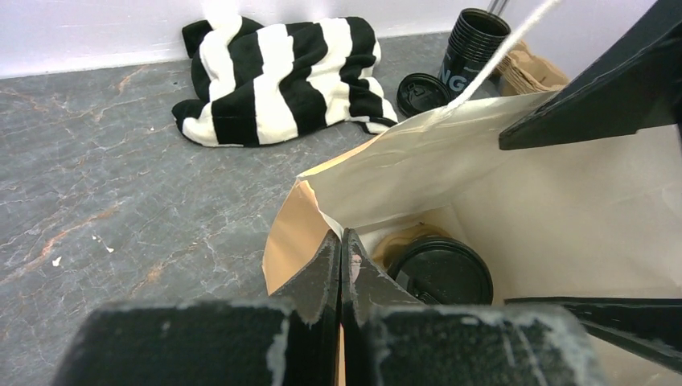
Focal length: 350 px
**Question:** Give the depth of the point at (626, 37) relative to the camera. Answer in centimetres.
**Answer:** Approx. 14 cm

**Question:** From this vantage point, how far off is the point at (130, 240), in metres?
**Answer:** Approx. 0.38 m

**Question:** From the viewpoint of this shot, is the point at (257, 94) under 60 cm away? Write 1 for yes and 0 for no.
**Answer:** 1

